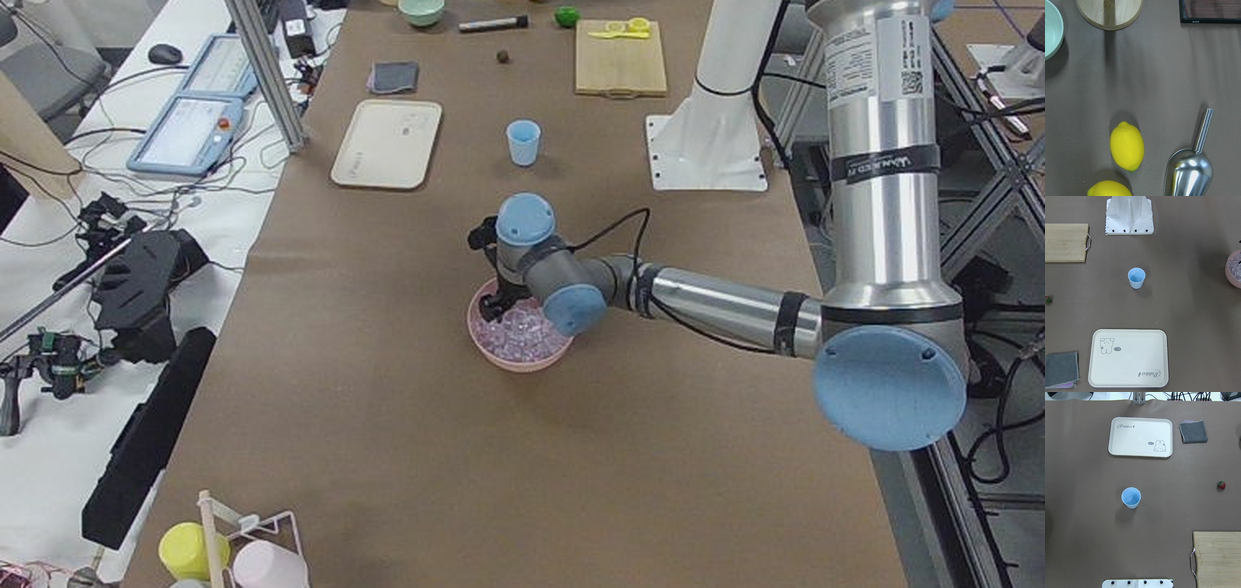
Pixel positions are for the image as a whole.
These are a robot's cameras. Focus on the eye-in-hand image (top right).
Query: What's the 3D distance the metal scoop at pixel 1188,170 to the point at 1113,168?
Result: 152 mm.
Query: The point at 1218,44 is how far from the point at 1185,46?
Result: 81 mm.
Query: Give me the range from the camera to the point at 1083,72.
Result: 397 mm.
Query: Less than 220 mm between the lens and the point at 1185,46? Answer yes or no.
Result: No.
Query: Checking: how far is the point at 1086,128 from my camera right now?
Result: 385 mm.
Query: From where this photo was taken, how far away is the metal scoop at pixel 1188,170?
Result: 384 mm.
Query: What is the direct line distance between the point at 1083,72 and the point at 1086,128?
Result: 117 mm.
